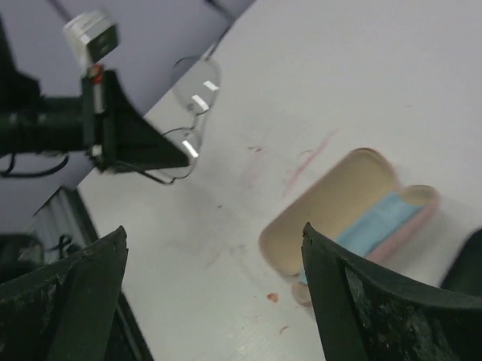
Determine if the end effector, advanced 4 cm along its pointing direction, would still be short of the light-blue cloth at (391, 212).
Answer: Yes.
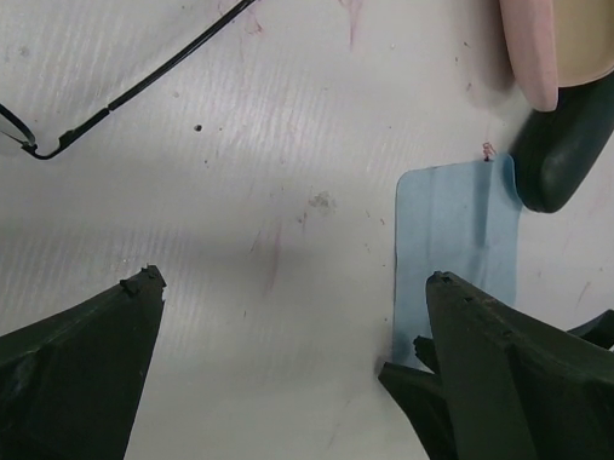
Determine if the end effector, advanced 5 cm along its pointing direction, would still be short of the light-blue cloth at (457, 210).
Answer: Yes.
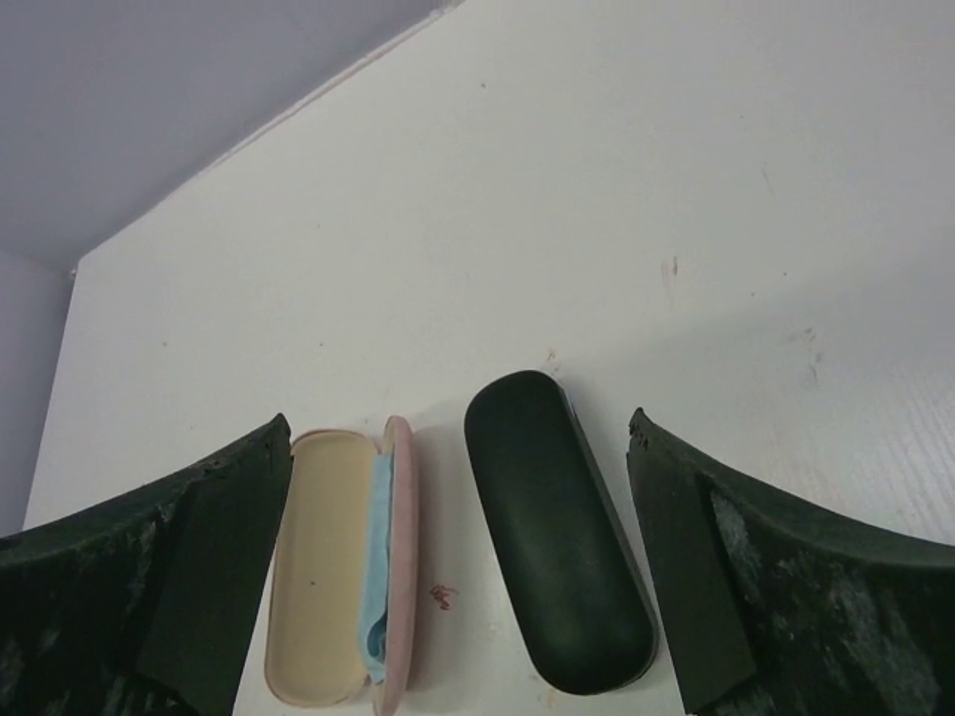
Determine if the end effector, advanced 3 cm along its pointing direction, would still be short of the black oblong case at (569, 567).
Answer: No.
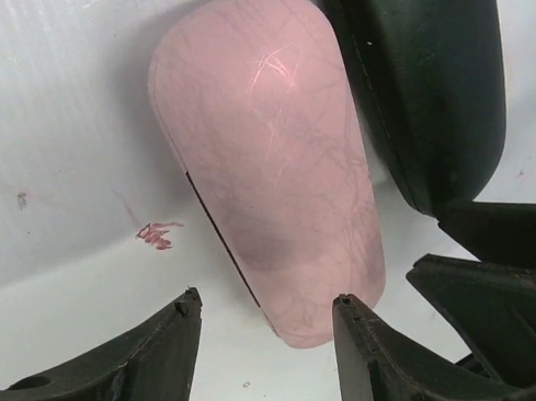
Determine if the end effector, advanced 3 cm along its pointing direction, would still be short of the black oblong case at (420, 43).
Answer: Yes.
